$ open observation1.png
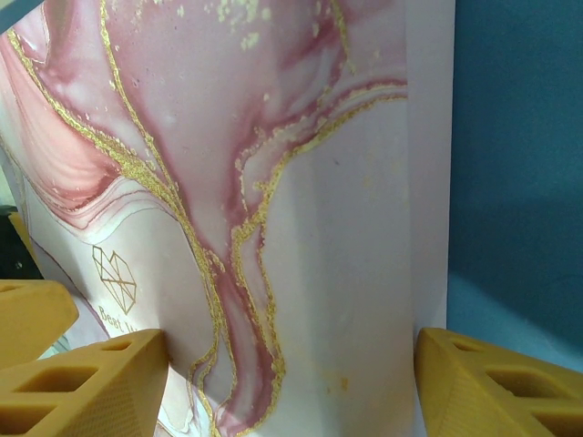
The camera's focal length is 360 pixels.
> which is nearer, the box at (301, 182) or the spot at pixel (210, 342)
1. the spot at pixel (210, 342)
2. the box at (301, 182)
2. the box at (301, 182)
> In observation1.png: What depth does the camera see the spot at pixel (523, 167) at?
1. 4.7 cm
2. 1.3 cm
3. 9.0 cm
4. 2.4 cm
3. 9.0 cm
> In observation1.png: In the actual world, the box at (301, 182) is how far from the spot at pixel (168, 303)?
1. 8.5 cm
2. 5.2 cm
2. 5.2 cm
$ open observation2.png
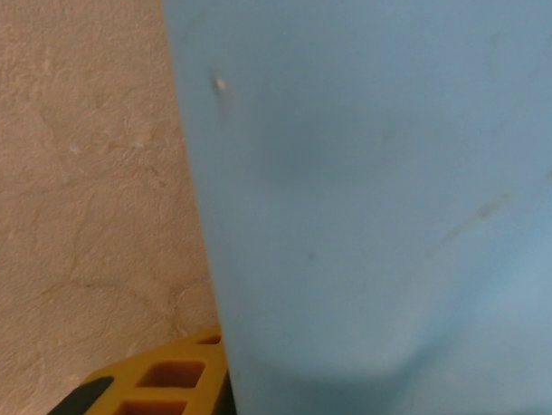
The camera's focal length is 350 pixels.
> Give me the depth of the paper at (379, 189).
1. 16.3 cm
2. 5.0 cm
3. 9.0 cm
2. 5.0 cm
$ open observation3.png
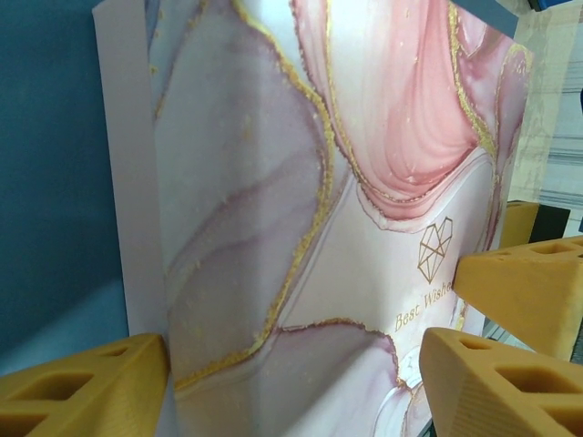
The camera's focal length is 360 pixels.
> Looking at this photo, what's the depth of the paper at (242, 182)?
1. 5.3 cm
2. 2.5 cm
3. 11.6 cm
1. 5.3 cm
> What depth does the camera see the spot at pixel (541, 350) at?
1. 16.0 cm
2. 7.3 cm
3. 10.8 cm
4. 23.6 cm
3. 10.8 cm
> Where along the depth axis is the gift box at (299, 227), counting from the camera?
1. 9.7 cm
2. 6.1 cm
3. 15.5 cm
2. 6.1 cm
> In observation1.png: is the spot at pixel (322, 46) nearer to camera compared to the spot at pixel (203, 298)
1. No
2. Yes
2. Yes
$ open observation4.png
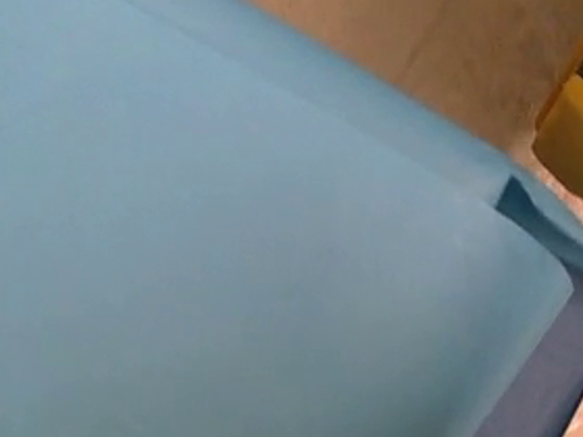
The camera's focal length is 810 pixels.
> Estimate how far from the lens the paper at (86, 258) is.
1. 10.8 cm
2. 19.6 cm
1. 10.8 cm
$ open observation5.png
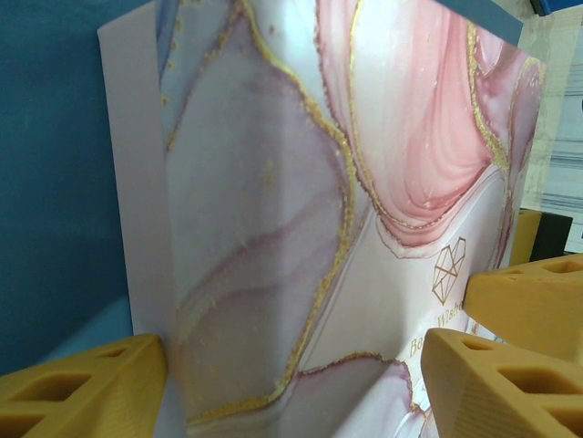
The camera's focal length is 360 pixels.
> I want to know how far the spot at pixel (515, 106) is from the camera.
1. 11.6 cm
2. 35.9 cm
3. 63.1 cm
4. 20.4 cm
1. 11.6 cm
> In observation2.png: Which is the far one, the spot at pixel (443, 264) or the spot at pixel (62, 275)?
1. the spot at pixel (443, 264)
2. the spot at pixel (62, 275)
2. the spot at pixel (62, 275)
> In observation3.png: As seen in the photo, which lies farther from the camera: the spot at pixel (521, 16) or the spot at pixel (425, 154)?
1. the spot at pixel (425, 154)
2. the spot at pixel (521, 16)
2. the spot at pixel (521, 16)
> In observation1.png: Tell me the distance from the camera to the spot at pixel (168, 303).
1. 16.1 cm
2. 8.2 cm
2. 8.2 cm
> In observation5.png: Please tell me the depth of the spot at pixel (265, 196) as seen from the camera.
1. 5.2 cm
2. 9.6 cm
1. 5.2 cm
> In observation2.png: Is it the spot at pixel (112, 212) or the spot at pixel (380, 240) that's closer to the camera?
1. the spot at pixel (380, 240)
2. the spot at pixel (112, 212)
1. the spot at pixel (380, 240)
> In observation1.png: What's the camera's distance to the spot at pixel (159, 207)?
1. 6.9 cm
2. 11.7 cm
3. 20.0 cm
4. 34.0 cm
1. 6.9 cm
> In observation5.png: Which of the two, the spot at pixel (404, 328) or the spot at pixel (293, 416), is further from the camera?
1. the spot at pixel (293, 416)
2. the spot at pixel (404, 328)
2. the spot at pixel (404, 328)
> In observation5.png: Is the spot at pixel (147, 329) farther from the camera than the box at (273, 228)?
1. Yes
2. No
1. Yes
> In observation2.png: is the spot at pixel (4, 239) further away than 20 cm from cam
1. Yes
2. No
2. No
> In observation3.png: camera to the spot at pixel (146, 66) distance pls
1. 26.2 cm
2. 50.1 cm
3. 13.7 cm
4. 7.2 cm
4. 7.2 cm
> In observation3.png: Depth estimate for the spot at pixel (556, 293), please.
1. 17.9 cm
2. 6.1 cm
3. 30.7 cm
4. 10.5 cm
4. 10.5 cm
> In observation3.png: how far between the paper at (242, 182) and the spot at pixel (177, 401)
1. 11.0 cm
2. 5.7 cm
2. 5.7 cm
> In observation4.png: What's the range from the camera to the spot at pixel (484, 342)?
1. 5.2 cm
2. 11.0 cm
2. 11.0 cm
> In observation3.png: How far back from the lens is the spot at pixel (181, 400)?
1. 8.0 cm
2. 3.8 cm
1. 8.0 cm
